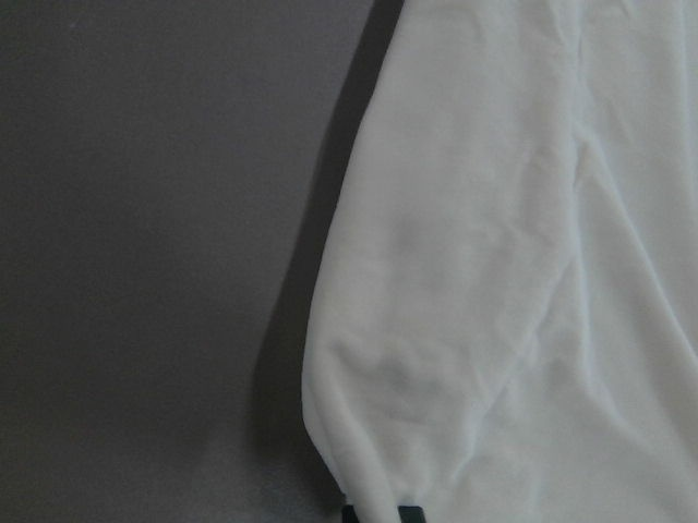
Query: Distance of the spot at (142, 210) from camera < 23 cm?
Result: Yes.
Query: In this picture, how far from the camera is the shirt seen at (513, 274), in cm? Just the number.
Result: 17.0
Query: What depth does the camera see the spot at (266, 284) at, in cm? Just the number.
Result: 15.0
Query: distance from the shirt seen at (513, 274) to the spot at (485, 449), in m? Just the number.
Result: 0.059
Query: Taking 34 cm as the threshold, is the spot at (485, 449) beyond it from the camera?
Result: No.
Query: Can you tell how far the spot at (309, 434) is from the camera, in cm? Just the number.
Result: 15.2
